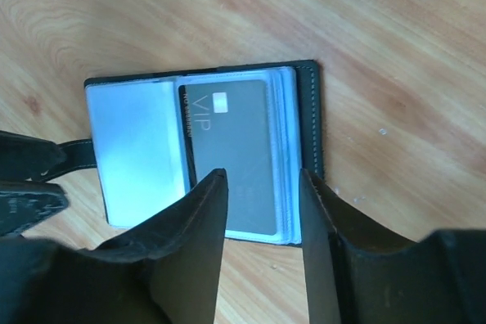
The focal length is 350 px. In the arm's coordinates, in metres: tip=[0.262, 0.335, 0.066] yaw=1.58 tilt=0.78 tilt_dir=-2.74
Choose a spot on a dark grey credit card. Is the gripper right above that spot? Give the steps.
Dark grey credit card: at (223, 105)
Where the gripper would land: (277, 159)
Error right in the image ≈ -0.031 m
Error up in the image ≈ 0.027 m
Image right, in the arm's axes = (cos(yaw), sin(yaw)) = (cos(1.58), sin(1.58)) = (-0.009, 1.000)
Image up, in the arm's axes = (-sin(yaw), cos(yaw)) = (-1.000, -0.009)
Move = error right × image right + error up × image up = -0.031 × (-0.009, 1.000) + 0.027 × (-1.000, -0.009) = (-0.027, -0.031) m
New position = tip + move = (0.262, 0.335) + (-0.027, -0.031) = (0.235, 0.304) m
Length of the move = √((-0.027)² + (-0.031)²) = 0.041 m
Lined up (within 0.02 m)? 0.041 ≥ 0.02, so no
